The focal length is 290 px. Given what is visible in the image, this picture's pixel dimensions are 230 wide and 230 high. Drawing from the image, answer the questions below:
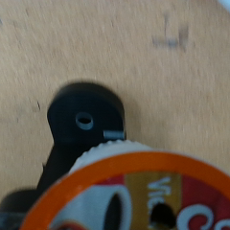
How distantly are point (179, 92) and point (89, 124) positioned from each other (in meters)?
0.144

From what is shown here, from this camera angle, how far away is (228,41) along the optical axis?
0.371m

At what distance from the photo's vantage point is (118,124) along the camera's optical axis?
446mm

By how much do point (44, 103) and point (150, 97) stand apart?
0.173 meters

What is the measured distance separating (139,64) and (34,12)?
0.507 feet

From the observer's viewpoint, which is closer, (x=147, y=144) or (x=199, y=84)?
(x=199, y=84)

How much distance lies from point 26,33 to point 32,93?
10.4cm

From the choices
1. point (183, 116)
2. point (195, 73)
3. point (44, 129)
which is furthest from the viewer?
point (44, 129)

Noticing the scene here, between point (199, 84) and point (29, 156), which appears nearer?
point (199, 84)

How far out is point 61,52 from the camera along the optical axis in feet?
1.348

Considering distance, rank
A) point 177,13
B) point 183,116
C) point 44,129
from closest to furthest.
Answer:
point 177,13 < point 183,116 < point 44,129

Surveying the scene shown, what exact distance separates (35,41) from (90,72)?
87 mm

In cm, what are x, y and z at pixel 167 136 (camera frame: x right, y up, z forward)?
(8.7, -3.6, 49.2)

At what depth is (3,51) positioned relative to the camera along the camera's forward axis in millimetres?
423

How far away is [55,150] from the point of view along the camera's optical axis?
47.6cm

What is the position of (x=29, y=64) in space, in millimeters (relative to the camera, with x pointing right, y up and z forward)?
(-127, 74, 432)

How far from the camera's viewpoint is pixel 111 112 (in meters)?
0.433

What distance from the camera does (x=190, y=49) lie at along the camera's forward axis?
0.384 meters

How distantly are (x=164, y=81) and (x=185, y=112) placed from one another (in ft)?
0.215

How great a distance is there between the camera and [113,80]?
43.1 cm

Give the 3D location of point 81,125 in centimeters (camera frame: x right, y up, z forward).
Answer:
(-5.2, -1.7, 45.9)

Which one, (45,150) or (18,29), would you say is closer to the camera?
(18,29)

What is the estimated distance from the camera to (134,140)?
50.7 centimetres
